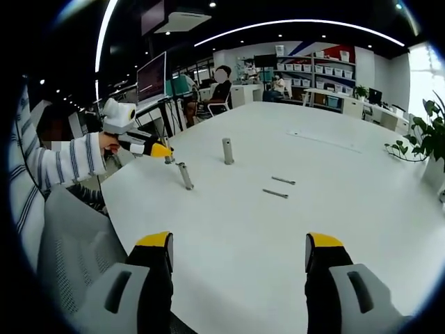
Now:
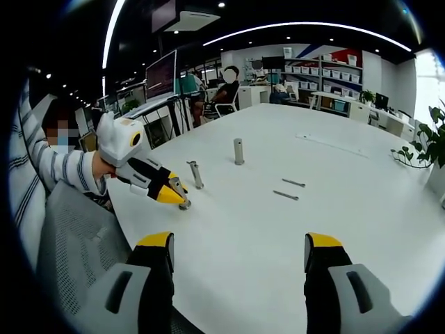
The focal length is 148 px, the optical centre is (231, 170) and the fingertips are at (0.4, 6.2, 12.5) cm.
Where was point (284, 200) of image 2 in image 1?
[274, 199]
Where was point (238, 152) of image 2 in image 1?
[227, 151]
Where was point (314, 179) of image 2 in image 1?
[305, 176]
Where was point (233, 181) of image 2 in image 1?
[222, 181]
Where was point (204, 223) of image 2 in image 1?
[195, 223]
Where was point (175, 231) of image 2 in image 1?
[172, 231]
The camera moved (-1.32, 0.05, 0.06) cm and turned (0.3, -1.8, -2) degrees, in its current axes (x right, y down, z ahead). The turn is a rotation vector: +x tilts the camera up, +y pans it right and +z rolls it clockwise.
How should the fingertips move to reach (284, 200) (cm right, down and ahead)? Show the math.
Match in image 1: (274, 199)
Lens distortion: small
Corrected for the turn = (274, 199) rotated by (-0.3, 1.8, 2) degrees = (278, 202)
Shift in x = 278 - 284 = -6 px, too small to triangulate
Estimated depth ≈ 25.8 cm
Right of the camera ≈ 9.7 cm
Down from the camera ≈ 5.6 cm
Offset = (right, down, depth) - fingertips = (9.7, 5.6, 25.8) - (0.4, 6.2, 12.5) = (9.3, -0.6, 13.3) cm
If I closed now, would that point be between the fingertips? no
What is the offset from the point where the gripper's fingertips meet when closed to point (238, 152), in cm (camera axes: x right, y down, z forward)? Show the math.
Match in image 1: (227, 151)
Lens distortion: small
Corrected for the turn = (227, 151) rotated by (-0.3, 1.8, 2) degrees = (232, 152)
Shift in x = 232 - 238 = -6 px, too small to triangulate
Estimated depth ≈ 35.4 cm
Right of the camera = (x - centre x) * depth / focal length = (238 - 231) * 35.4 / 148 = 1.7 cm
Down from the camera = (y - centre y) * depth / focal length = (152 - 170) * 35.4 / 148 = -4.3 cm
Offset = (right, down, depth) - fingertips = (1.7, -4.3, 35.4) - (0.4, 6.2, 12.5) = (1.3, -10.5, 22.9) cm
If I closed now, would that point be between the fingertips? no
